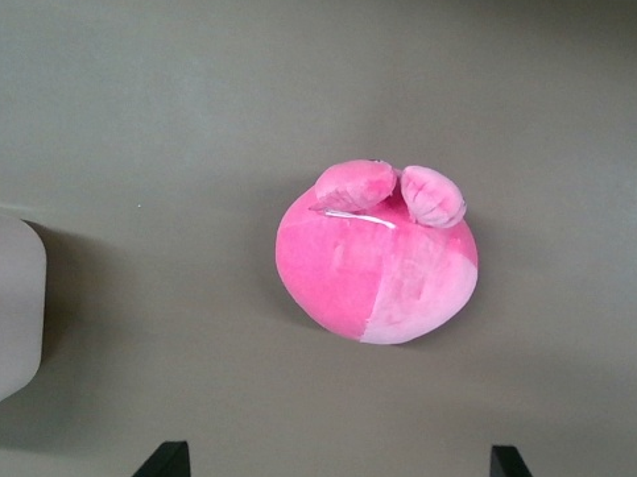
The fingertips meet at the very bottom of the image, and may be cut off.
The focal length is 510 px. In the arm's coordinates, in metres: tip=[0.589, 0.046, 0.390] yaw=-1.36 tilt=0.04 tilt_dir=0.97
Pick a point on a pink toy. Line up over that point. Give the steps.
Pink toy: pixel (377, 257)
Going straight down, the gripper lands at: (372, 317)
Error right in the picture ≈ 0.005 m
Error up in the picture ≈ 0.050 m
Picture right, in the arm's axes = (cos(yaw), sin(yaw)) = (cos(-1.36), sin(-1.36)) = (0.209, -0.978)
Picture up, in the arm's axes = (-sin(yaw), cos(yaw)) = (0.978, 0.209)
Move = error right × picture right + error up × picture up = 0.005 × (0.209, -0.978) + 0.050 × (0.978, 0.209) = (0.050, 0.006) m
Goal = tip + move = (0.589, 0.046) + (0.050, 0.006) = (0.639, 0.052) m
Length of the move = √(0.050² + 0.006²) = 0.050 m
Already lined up (within 0.02 m)? 0.050 ≥ 0.02, so no
